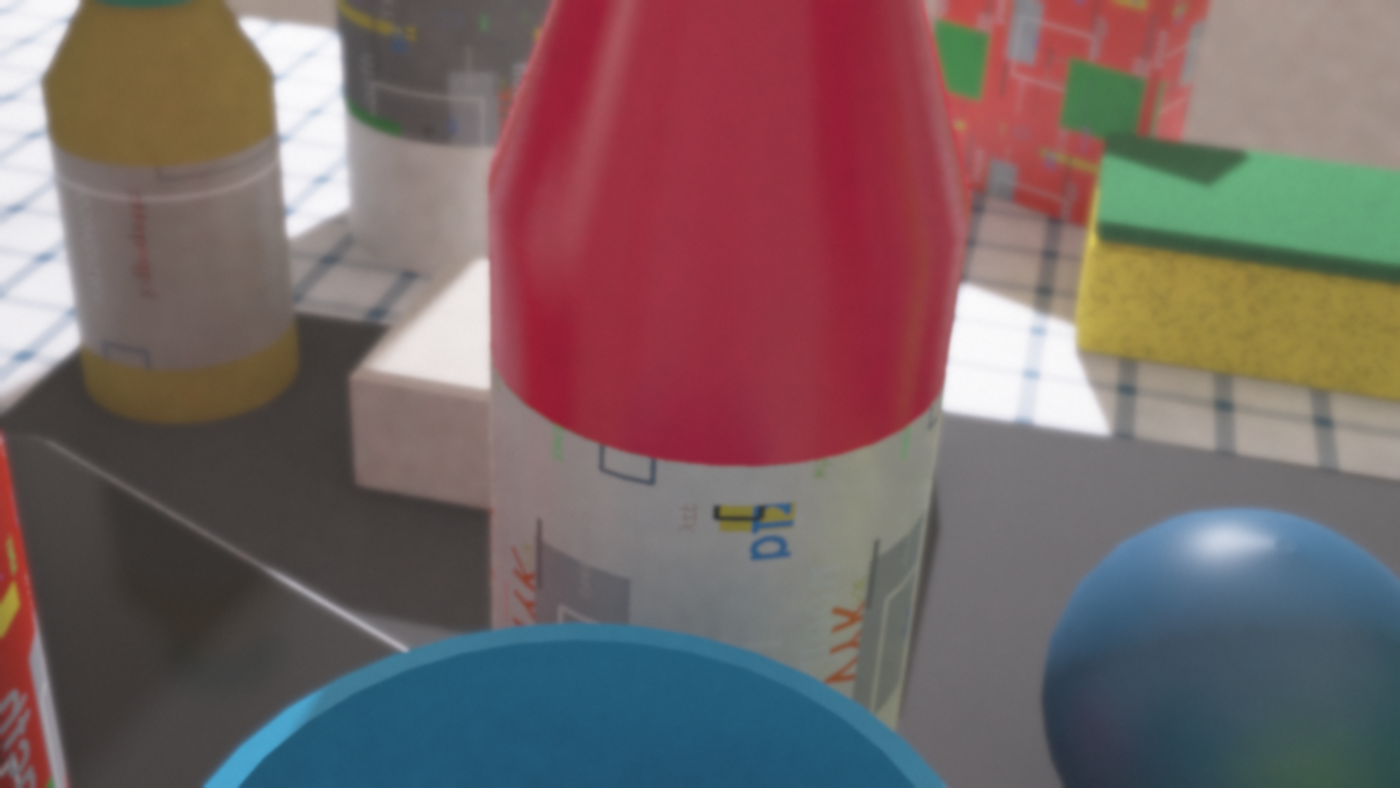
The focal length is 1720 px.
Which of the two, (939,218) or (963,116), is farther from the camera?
(963,116)

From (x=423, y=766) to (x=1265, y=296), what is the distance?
315 mm

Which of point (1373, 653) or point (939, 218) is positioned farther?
point (1373, 653)

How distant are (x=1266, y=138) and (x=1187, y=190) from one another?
0.373m

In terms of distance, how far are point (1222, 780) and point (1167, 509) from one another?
0.146 metres

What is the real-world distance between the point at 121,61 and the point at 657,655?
240 mm

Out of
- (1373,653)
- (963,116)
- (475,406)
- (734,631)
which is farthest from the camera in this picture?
(963,116)

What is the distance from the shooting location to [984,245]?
0.520m

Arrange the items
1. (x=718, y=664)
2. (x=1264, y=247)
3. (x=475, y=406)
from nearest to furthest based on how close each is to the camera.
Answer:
(x=718, y=664) < (x=475, y=406) < (x=1264, y=247)

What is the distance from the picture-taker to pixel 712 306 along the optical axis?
189 millimetres

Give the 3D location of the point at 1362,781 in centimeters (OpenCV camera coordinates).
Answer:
(10.1, 5.9, 26.1)

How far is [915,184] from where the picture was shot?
195 millimetres

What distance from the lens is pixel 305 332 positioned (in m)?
0.452

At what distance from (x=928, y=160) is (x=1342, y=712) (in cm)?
12.2

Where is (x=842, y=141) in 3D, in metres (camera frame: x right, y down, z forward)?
(0.016, -0.028, 0.187)

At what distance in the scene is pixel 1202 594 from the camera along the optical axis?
0.271 metres

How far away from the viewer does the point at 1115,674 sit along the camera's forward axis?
27.4cm

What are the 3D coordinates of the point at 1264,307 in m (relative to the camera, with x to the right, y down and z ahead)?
(0.146, -0.022, 0.445)

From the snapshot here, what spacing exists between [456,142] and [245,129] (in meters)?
0.085

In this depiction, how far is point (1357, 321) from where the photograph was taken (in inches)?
17.36

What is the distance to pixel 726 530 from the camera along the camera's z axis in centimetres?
20.5

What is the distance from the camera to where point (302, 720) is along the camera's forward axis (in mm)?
176
